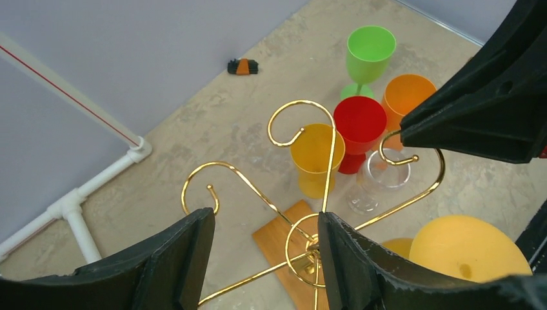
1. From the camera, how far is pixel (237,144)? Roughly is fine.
24 inches.
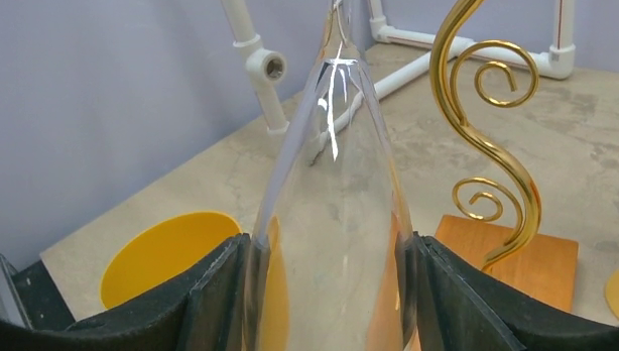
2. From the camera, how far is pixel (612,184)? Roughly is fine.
17 inches.
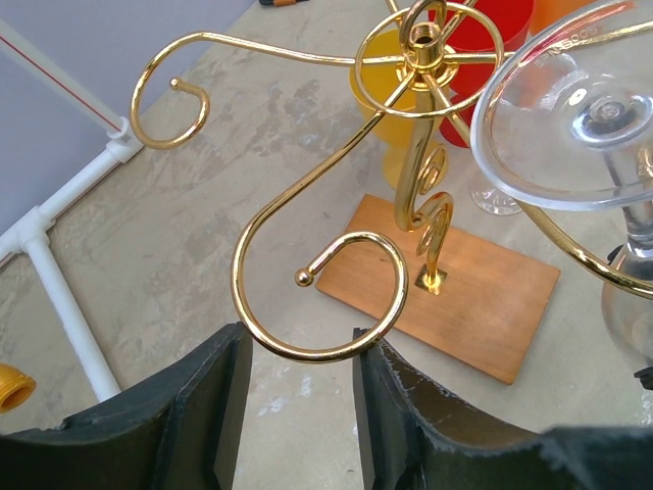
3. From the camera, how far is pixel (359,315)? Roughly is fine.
18 inches.
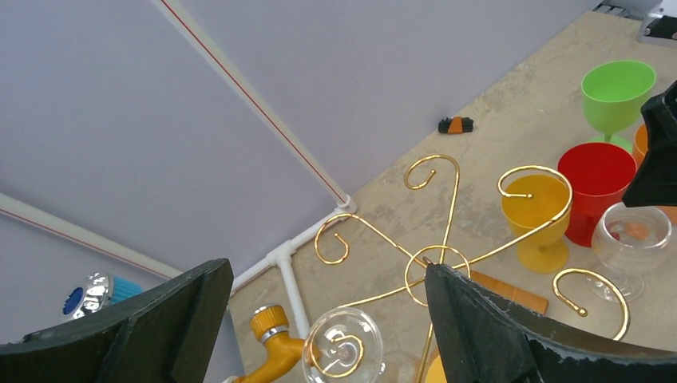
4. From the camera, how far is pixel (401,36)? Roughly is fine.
25 inches.
